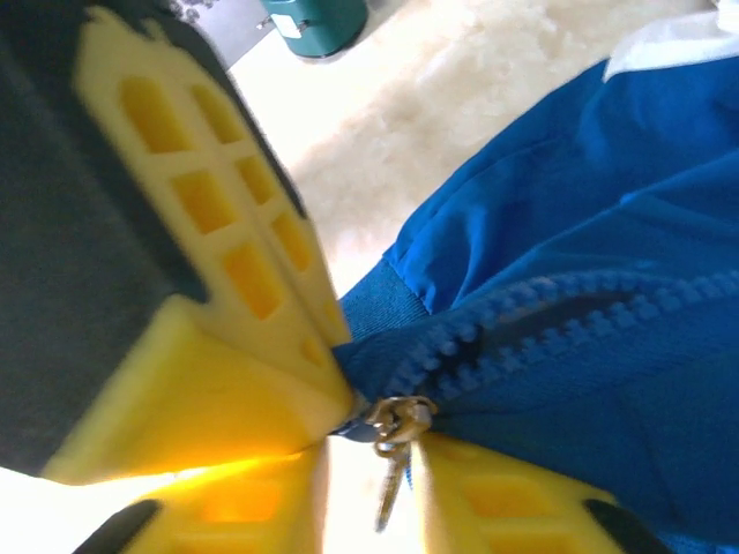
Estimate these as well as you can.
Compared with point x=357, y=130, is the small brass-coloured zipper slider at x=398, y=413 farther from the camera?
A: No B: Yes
A
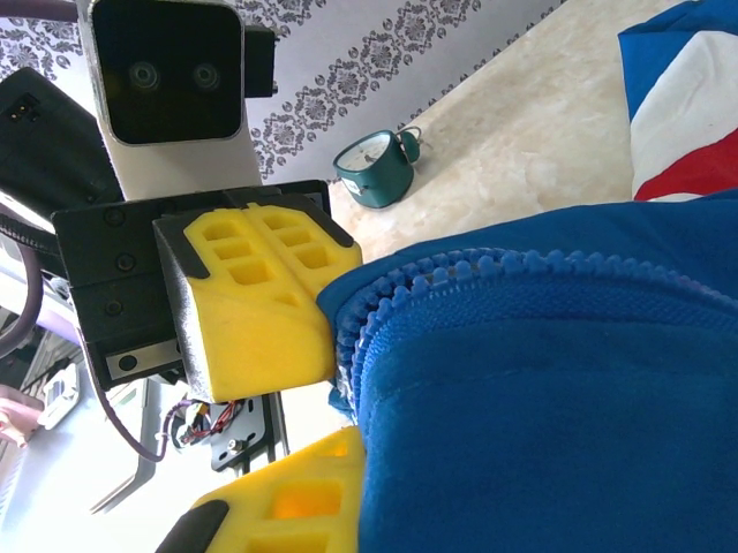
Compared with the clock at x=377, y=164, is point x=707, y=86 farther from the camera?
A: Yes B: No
B
